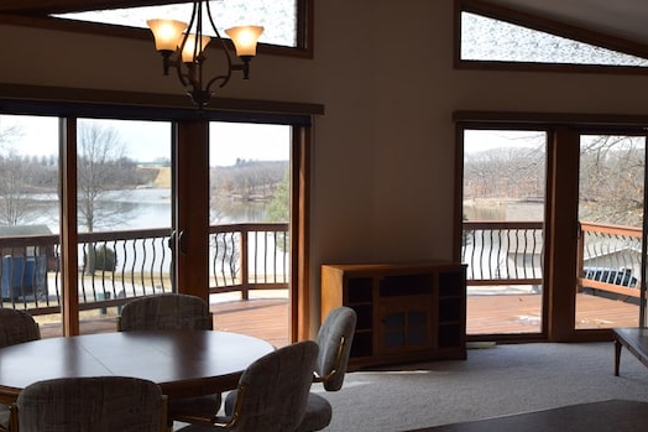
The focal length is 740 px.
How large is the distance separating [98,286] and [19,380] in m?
2.12

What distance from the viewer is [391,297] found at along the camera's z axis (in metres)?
5.57

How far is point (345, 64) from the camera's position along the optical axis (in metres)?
5.72

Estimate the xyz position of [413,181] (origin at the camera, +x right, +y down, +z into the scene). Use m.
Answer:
(0.73, -0.28, 6.00)

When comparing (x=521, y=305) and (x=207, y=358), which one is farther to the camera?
(x=521, y=305)

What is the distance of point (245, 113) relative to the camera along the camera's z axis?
5.32 meters

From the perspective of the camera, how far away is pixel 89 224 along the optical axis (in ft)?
15.8

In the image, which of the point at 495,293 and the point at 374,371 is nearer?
the point at 374,371

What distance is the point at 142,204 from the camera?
5032 millimetres

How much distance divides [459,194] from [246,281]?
1.90m

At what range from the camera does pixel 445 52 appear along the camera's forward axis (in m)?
6.00

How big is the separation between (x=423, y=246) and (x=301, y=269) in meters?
1.06

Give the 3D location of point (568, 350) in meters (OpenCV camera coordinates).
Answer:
(2.01, 1.11, 6.12)

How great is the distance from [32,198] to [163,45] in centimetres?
193

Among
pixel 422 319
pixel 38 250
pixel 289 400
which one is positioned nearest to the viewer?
pixel 289 400

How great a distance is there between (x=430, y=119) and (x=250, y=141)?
1.52 meters

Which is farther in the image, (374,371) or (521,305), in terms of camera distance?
(521,305)

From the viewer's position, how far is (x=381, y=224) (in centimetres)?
594

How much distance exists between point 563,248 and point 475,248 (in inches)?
30.0

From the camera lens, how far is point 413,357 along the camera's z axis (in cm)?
563

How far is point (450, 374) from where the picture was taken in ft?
17.7

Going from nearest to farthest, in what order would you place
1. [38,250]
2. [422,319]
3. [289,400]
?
[289,400] < [38,250] < [422,319]

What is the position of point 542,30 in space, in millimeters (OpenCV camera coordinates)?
(1849, -1572, 6250)
